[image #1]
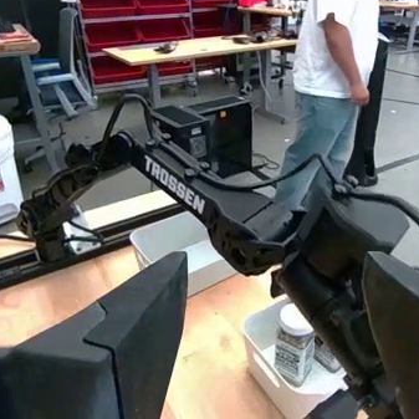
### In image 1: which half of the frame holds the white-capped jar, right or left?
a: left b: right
b

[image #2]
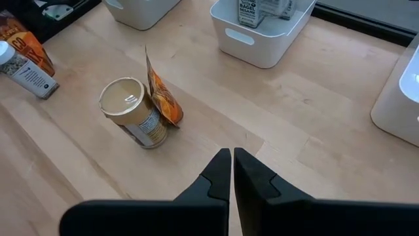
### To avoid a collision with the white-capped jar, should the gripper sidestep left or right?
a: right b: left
a

